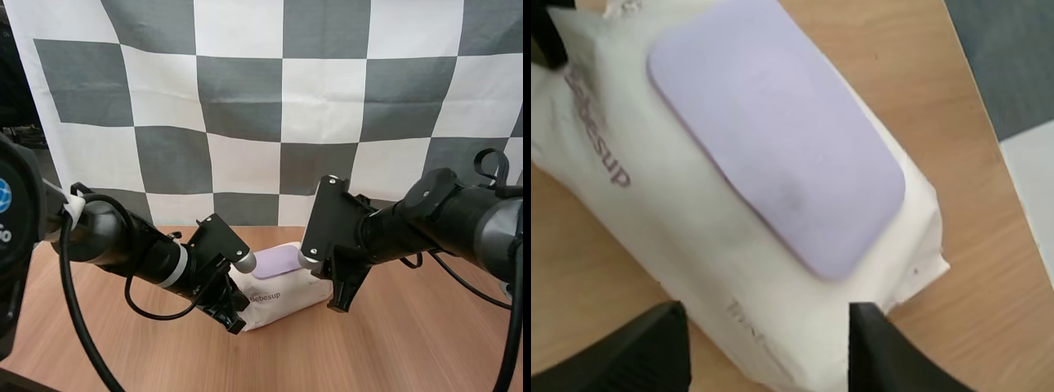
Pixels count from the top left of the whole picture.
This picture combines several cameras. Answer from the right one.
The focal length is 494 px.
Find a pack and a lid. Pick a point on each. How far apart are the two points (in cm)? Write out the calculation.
Pack: pixel (709, 269), depth ≈ 18.1 cm
Lid: pixel (778, 130), depth ≈ 19.1 cm
Offset across the image ≈ 5.8 cm
Depth offset = 19.1 − 18.1 = 1.0 cm
Distance = √(offset across the image² + depth offset²) = √(5.8² + 1.0²) = 5.9 cm
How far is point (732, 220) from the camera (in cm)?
18.0
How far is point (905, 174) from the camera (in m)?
0.224
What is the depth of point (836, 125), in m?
0.207
